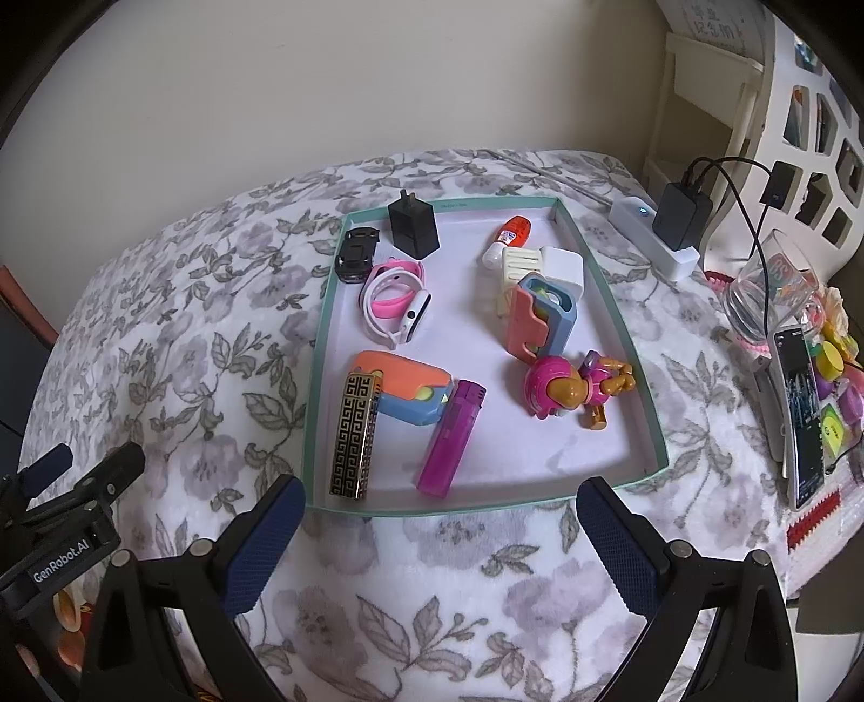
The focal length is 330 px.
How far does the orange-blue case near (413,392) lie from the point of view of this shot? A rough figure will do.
Roughly 22 centimetres.

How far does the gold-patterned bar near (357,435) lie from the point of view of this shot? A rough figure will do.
Roughly 20 centimetres.

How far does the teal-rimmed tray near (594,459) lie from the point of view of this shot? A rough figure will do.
Roughly 20 centimetres.

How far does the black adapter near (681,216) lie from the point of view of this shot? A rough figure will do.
Roughly 22 centimetres.

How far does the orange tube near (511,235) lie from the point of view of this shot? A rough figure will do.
Roughly 28 centimetres.

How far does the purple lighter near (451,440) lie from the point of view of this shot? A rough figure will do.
Roughly 21 centimetres.

